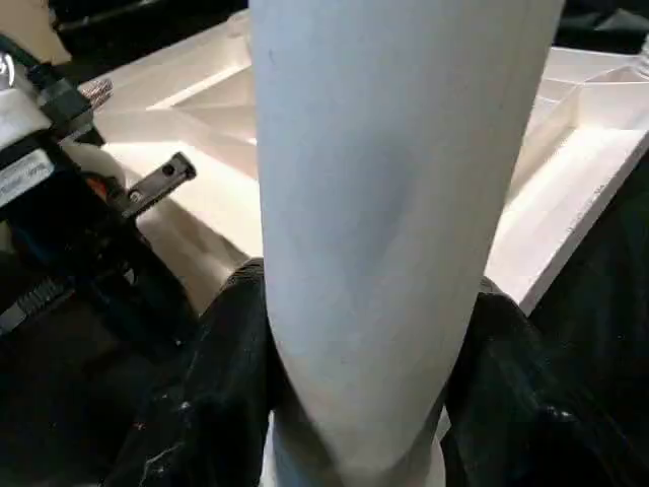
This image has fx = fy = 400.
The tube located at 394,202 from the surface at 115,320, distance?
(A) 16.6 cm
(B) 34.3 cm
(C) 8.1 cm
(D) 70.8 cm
(A)
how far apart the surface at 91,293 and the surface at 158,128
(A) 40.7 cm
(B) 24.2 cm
(B)
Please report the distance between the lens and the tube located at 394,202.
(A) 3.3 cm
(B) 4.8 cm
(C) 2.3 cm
(B)
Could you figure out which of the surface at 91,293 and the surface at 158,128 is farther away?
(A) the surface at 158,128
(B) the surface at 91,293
(A)
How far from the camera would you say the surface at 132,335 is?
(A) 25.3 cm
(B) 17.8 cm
(B)
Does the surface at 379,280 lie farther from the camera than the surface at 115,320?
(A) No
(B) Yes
(A)
